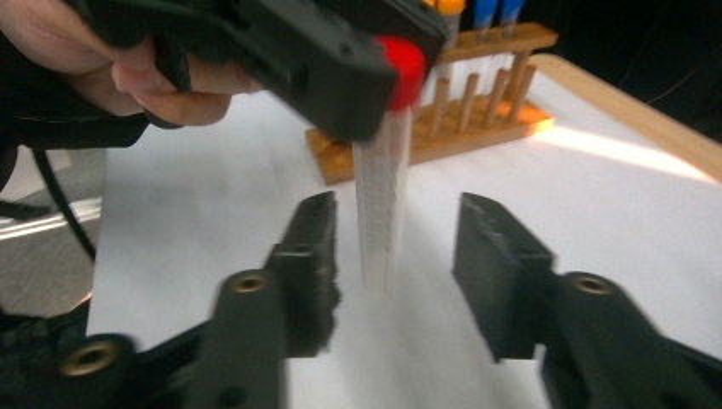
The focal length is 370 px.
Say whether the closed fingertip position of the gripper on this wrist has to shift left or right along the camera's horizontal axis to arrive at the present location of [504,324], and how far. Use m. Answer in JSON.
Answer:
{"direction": "right", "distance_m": 0.021}

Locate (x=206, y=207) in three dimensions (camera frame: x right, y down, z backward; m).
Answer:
(-0.125, 0.002, -0.300)

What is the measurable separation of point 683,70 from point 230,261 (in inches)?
59.32

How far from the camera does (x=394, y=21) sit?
96 millimetres

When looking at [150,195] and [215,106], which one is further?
[150,195]

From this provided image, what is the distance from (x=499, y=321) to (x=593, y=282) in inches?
0.79

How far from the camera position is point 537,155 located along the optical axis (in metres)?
0.350

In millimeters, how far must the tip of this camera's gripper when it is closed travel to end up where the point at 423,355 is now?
135

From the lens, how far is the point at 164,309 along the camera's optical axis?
23.6 cm

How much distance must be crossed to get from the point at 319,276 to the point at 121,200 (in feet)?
0.977

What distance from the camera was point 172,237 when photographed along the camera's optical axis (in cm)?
27.8

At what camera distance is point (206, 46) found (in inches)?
3.43

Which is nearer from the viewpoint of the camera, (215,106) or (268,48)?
(268,48)

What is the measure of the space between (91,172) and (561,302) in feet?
5.290

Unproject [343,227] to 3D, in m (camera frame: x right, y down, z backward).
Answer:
(-0.013, 0.018, -0.285)

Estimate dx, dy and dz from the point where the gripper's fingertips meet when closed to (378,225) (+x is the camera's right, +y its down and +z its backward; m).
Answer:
(-0.003, 0.001, -0.010)

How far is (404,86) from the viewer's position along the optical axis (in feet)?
0.294

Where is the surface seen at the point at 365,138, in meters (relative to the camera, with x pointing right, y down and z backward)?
(0.001, -0.015, -0.086)

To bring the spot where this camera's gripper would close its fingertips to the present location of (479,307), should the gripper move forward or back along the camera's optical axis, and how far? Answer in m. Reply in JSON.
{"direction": "back", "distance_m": 0.024}

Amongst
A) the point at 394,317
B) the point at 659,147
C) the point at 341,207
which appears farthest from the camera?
the point at 659,147

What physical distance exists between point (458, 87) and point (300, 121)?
19.4 cm

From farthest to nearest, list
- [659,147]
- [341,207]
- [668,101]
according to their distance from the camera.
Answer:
[668,101] > [659,147] > [341,207]

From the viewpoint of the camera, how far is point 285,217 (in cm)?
29.2

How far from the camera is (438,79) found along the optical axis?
0.303 metres

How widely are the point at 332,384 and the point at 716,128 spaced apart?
1.771 m

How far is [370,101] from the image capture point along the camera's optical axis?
0.078 metres
